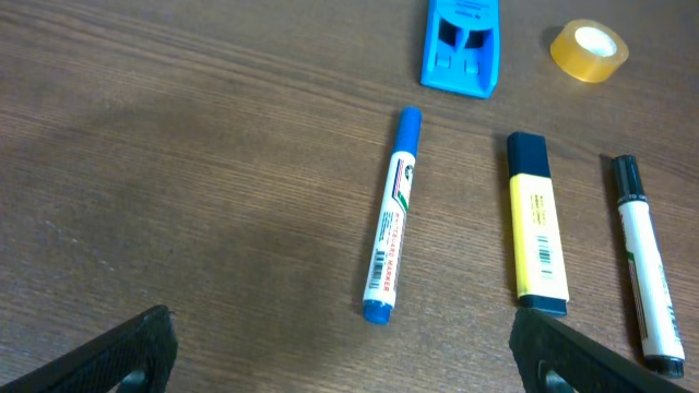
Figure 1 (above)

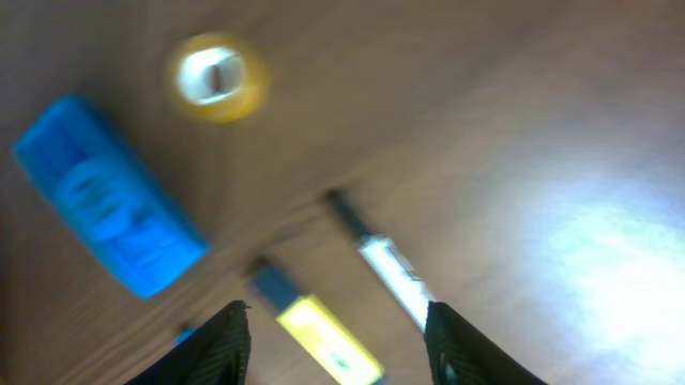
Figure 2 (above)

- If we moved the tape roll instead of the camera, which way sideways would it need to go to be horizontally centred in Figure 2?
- right
